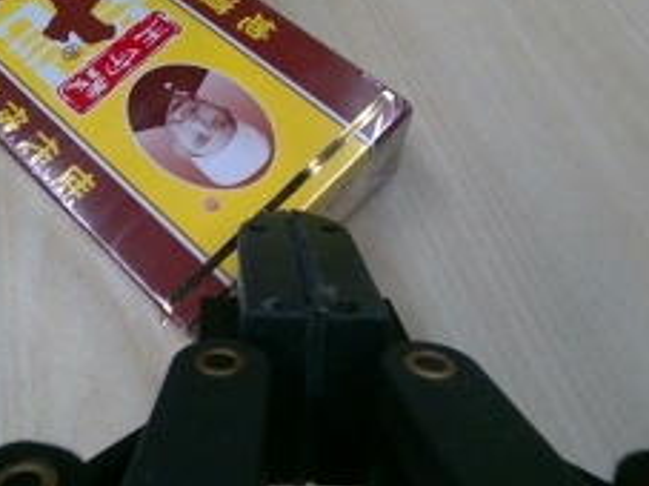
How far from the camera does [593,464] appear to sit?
117 millimetres

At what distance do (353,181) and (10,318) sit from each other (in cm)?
7.6

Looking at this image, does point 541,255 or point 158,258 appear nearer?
point 158,258

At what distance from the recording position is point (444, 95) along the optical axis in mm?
145

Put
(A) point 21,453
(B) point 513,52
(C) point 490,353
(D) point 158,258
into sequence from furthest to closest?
1. (B) point 513,52
2. (C) point 490,353
3. (D) point 158,258
4. (A) point 21,453

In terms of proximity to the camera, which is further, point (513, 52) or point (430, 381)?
point (513, 52)

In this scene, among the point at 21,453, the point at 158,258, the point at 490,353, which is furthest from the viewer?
the point at 490,353

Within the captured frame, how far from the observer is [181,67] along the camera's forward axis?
0.118 m

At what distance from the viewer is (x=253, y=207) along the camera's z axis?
4.22 inches

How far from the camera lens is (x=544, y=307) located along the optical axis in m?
0.128

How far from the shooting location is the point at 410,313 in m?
0.126

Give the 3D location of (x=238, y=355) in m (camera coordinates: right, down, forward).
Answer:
(-0.010, 0.013, 0.069)

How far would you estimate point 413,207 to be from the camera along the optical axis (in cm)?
13.5

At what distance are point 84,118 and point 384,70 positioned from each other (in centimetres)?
7.1

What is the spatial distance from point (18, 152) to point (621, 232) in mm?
119

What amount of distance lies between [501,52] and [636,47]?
2.9cm

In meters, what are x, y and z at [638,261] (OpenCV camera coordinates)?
(0.060, 0.003, 0.132)

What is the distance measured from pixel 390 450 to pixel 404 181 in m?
0.075

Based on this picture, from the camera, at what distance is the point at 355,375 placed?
0.076 meters

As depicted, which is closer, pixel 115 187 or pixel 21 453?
pixel 21 453

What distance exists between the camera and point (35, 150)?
11.0 centimetres

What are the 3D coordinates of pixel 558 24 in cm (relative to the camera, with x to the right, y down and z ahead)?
(5.4, -5.2, 15.4)
